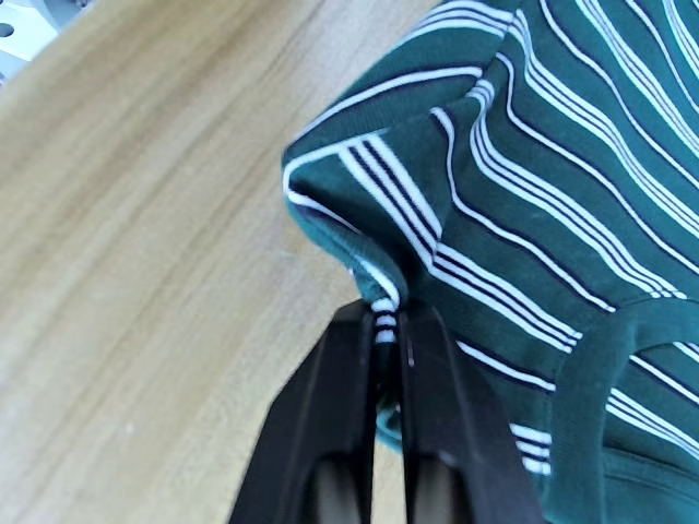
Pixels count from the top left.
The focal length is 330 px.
* **distant one of point (403, 116), point (551, 223):** point (551, 223)
* **point (489, 91) observed depth:** 11.1cm
* **point (466, 298) camera depth:** 10.5cm
